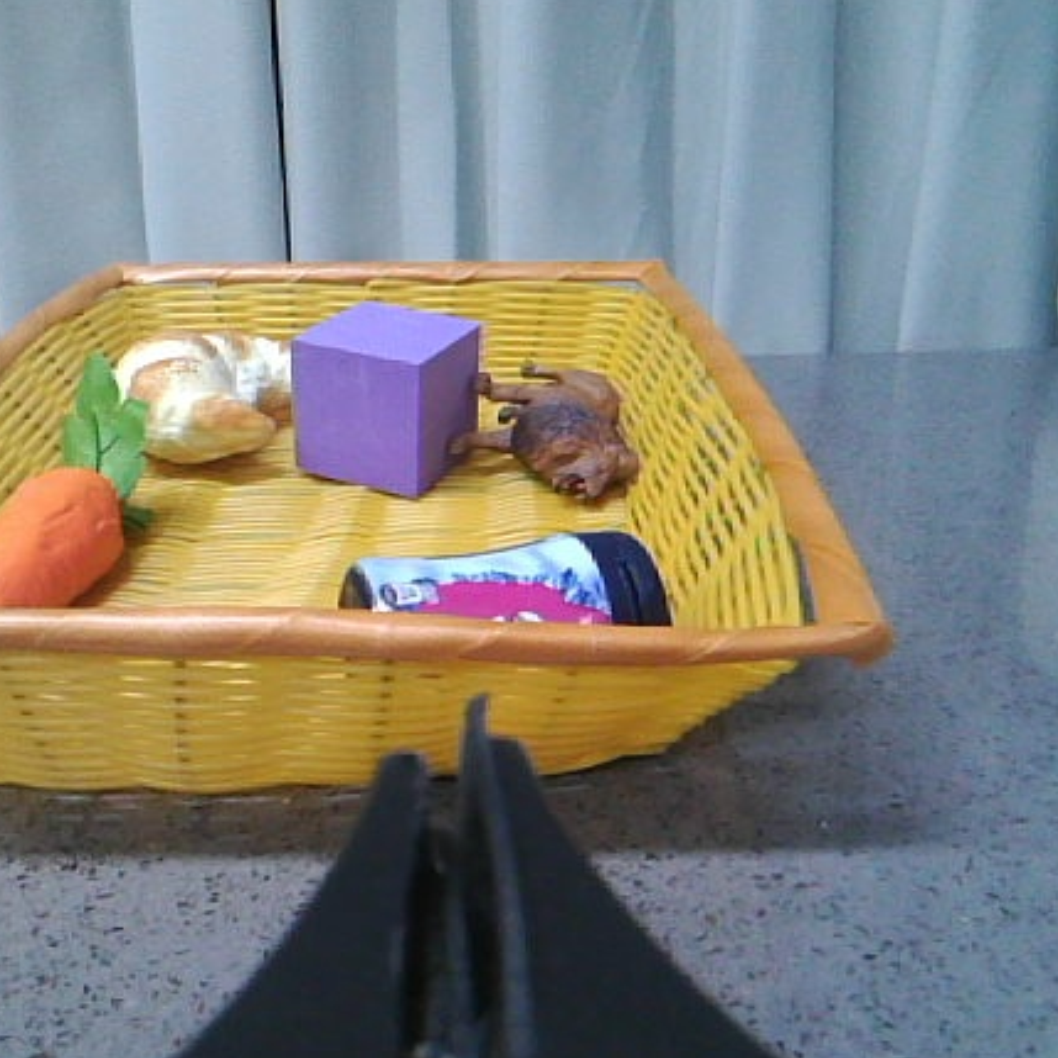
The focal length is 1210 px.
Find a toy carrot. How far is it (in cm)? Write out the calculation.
Position in the image: (57, 536)
Endpoints: (23, 483), (121, 544)
Span in the image = sqrt((121 - 23)^2 + (544 - 483)^2) = 115 px
Physical span ≈ 3.8 cm
Depth = focal length * physical span / span in the image = 1210 * 3.8 / 115 = 40.0 cm
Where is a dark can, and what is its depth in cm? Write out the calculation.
Position in the image: (595, 575)
Endpoints: (352, 569), (660, 579)
Span in the image = sqrt((660 - 352)^2 + (579 - 569)^2) = 308 px
Physical span ≈ 7.9 cm
Depth = focal length * physical span / span in the image = 1210 * 7.9 / 308 = 31.0 cm
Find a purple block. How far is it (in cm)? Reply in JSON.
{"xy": [381, 376], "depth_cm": 47.8}
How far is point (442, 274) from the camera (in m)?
0.607
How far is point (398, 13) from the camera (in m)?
0.719
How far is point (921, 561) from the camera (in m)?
0.446
